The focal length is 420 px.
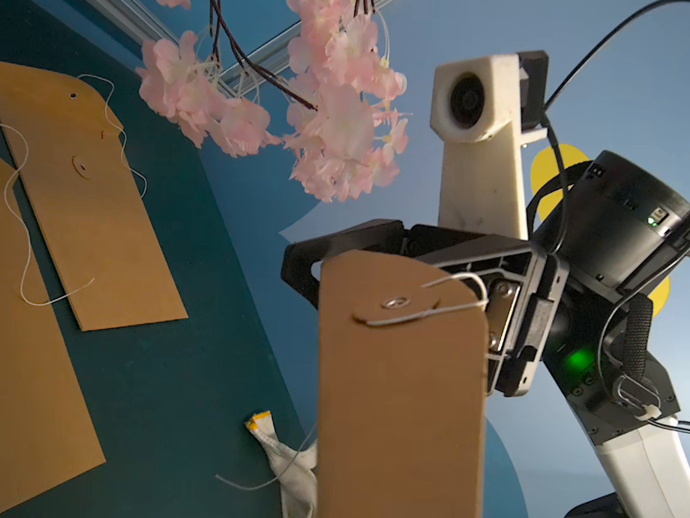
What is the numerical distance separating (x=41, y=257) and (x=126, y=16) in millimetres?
339

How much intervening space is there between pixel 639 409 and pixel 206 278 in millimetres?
517

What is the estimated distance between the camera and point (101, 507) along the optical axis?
0.299m

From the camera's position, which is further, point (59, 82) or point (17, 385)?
point (59, 82)

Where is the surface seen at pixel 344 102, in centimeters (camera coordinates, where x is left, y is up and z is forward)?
(0.2, 9.2, 29.4)

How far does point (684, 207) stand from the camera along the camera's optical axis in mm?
240

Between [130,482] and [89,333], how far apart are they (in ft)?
0.425

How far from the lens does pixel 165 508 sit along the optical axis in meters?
0.358

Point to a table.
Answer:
(157, 446)

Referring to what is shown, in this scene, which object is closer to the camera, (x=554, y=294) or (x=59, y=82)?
(x=554, y=294)

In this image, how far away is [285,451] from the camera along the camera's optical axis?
55.3cm

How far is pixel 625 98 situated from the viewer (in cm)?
70.2

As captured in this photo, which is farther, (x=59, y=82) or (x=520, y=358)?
(x=59, y=82)

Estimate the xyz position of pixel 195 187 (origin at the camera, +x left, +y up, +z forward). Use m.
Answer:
(0.241, 0.100, 0.679)

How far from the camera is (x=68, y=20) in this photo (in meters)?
0.528

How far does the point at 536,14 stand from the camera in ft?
2.391

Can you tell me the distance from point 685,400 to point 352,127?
0.713 meters

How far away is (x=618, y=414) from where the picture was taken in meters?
0.275
